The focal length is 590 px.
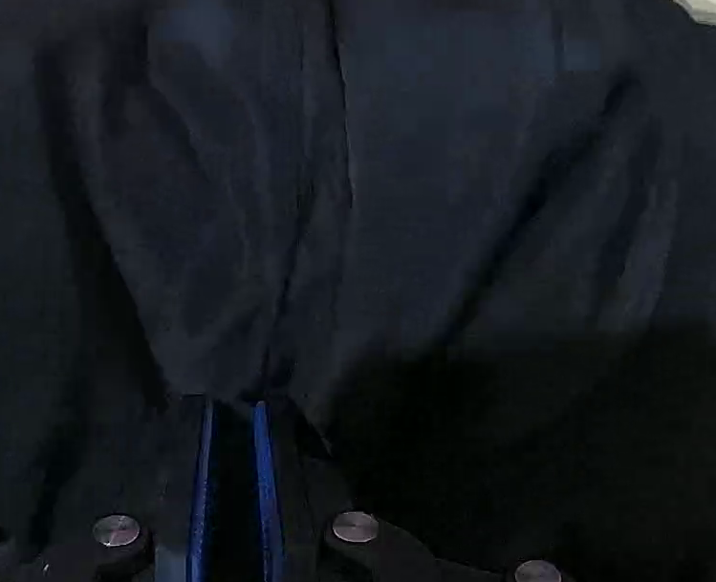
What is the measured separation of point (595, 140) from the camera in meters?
0.133

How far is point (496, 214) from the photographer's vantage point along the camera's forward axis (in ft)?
0.414

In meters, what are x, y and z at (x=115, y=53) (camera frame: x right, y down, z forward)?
(-0.064, -0.065, 0.141)

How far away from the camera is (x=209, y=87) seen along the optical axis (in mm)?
138

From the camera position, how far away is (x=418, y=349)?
0.403ft

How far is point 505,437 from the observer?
121 millimetres

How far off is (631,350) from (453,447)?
0.153 feet

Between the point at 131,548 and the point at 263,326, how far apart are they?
60 millimetres

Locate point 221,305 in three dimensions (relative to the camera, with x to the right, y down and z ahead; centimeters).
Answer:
(-2.9, 0.3, 12.4)

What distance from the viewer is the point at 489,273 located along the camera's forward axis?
0.127 m

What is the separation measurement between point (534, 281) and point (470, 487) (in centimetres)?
4.6

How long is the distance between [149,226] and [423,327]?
0.216 feet

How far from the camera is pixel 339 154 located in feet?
0.435

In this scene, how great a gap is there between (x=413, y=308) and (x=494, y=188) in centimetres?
3.2

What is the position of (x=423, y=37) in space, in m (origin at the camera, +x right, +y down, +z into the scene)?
(0.018, -0.061, 0.134)

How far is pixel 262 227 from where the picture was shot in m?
0.128

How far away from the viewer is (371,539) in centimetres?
7.7
